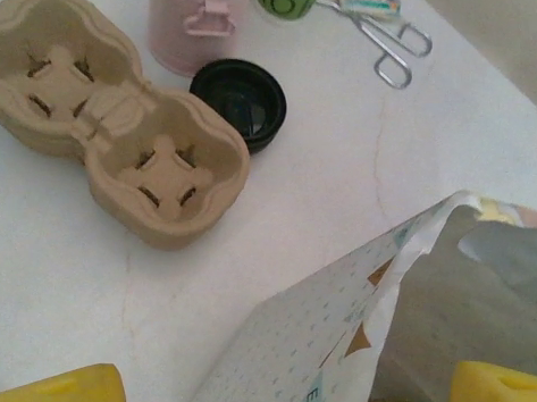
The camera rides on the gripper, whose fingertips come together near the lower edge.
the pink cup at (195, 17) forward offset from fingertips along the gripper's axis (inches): 13
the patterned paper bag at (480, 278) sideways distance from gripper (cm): right: 10
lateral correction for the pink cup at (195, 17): left
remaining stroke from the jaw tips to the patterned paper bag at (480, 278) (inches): 4
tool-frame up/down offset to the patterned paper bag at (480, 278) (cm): down: 5
